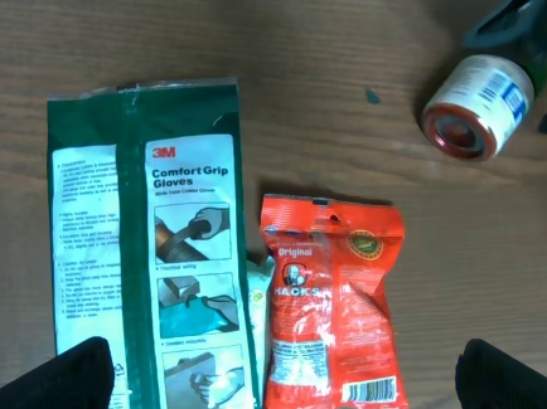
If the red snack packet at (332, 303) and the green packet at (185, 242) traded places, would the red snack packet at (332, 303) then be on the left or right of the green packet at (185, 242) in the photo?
Left.

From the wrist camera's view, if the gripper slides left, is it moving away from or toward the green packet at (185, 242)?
Toward.

